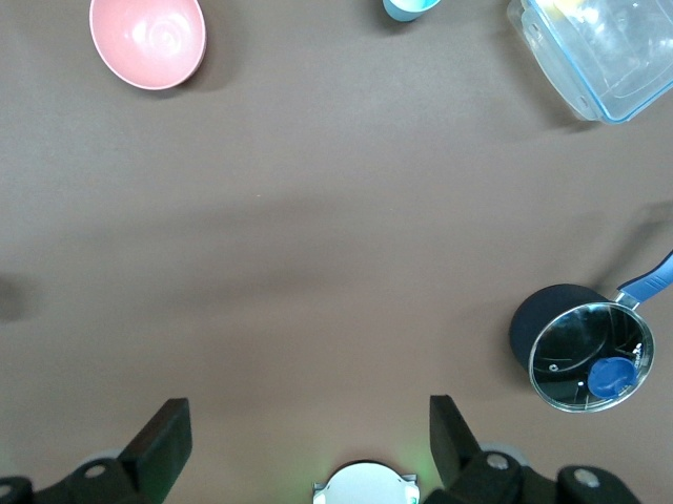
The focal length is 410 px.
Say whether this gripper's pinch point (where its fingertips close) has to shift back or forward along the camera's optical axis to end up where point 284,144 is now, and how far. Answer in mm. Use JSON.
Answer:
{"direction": "forward", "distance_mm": 398}

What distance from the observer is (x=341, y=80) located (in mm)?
538

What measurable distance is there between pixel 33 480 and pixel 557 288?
95.1cm

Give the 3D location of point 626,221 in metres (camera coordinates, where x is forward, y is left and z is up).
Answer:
(0.584, -0.416, 0.047)

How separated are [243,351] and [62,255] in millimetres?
309

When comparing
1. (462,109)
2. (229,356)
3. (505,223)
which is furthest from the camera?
(229,356)

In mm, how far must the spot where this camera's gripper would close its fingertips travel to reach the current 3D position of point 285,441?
599

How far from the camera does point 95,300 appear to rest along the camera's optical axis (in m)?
0.63

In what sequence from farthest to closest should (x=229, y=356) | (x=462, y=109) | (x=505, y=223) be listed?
(x=229, y=356) → (x=505, y=223) → (x=462, y=109)

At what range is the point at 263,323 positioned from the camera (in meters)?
0.64

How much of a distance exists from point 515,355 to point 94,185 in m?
0.68

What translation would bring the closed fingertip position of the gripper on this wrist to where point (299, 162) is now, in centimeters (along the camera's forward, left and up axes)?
(40.4, 4.5, 18.7)

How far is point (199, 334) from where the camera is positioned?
642 mm

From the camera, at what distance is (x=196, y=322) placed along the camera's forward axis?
637 millimetres

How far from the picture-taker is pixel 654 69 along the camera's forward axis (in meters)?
0.49

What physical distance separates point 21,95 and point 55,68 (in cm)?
6.2

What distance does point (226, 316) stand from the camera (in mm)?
633

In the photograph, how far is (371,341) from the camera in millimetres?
642

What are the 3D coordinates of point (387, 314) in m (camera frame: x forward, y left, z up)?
(0.628, -0.075, -0.094)

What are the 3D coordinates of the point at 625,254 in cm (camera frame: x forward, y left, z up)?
(59.8, -42.4, -0.1)

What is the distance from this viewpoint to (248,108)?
0.55 meters

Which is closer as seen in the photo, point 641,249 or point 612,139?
point 612,139

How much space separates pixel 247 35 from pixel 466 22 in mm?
283

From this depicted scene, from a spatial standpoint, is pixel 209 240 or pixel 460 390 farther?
pixel 460 390

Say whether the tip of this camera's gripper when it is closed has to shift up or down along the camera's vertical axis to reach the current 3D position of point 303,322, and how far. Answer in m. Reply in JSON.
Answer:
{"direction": "down", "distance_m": 0.048}

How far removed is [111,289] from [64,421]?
0.27m

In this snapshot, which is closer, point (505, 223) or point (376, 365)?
point (505, 223)
